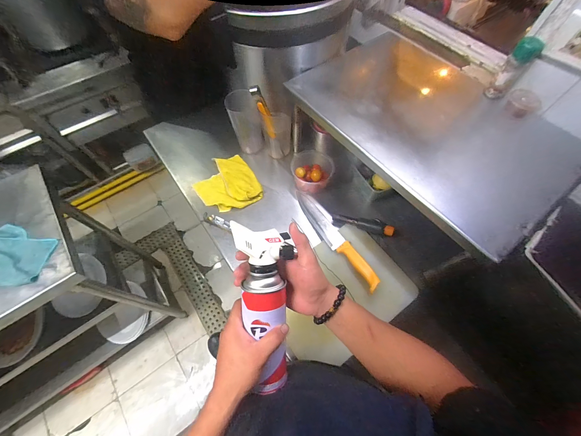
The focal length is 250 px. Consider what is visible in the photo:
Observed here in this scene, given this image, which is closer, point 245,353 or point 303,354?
point 245,353

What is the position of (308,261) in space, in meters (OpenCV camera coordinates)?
(0.026, 0.061, 0.348)

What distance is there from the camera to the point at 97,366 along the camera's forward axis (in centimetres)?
125.9

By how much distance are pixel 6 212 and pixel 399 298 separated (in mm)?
1106

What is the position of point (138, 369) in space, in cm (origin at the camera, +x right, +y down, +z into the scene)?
(-80.1, 79.6, 129.9)

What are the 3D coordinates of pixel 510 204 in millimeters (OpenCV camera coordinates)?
(484, -30, 543)

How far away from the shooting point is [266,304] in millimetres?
356

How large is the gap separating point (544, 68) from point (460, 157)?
240 millimetres

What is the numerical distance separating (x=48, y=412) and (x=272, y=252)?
172.3cm

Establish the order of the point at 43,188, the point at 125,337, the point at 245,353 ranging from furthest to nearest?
the point at 125,337 → the point at 43,188 → the point at 245,353

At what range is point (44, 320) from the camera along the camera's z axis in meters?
0.874

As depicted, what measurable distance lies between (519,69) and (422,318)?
60.4cm

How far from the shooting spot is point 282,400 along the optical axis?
318mm

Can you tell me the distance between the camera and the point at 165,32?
49.6 cm

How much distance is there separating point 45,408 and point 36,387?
0.170 m

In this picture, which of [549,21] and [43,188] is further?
[43,188]

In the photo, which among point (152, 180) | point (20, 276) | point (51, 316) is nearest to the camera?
point (20, 276)

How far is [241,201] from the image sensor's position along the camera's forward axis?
2.230ft

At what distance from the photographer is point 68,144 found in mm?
1365

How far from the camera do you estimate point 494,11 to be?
3.684 ft

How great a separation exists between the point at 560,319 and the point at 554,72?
511mm

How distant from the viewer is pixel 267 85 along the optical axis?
2.334ft

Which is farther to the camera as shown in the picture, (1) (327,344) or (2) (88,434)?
(2) (88,434)
